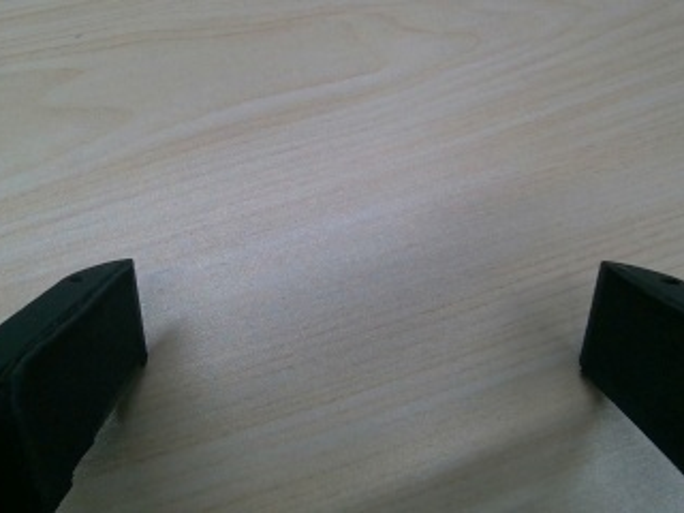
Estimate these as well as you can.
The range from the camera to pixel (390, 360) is 0.098 m.
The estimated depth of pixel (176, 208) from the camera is 0.112 m.
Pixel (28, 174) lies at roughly 0.115 m from the camera.
